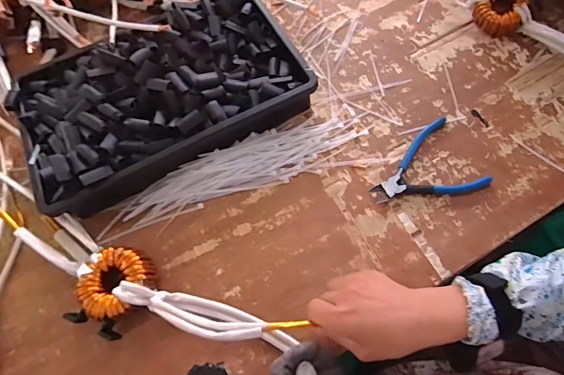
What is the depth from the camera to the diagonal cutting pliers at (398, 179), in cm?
49.8
